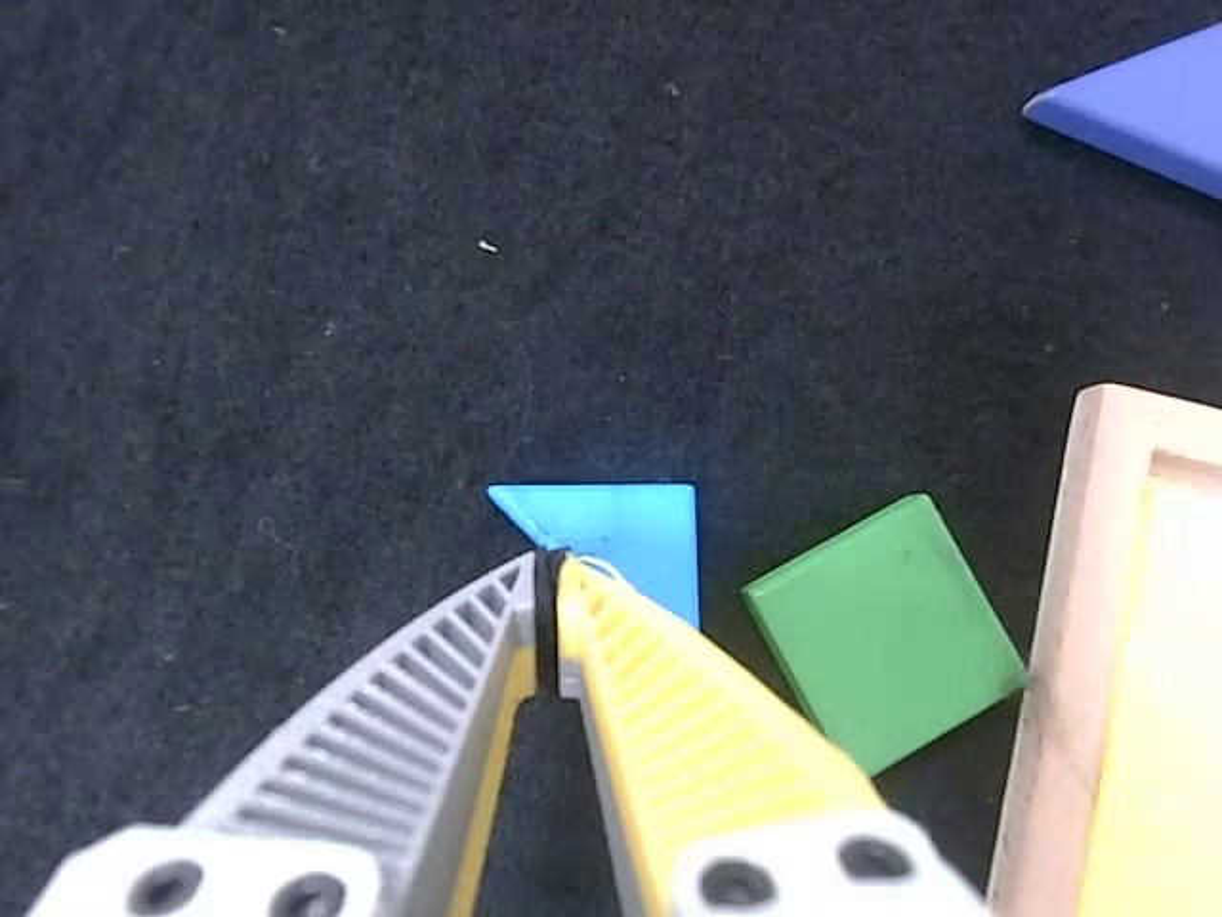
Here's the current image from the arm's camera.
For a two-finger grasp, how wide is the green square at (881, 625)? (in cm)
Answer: It measures about 3.5 cm.
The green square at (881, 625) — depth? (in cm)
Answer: I'd say 14.1 cm.
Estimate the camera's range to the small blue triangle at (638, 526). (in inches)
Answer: Around 5.5 in.
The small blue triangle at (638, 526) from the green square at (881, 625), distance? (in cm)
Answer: Just about 4.2 cm.
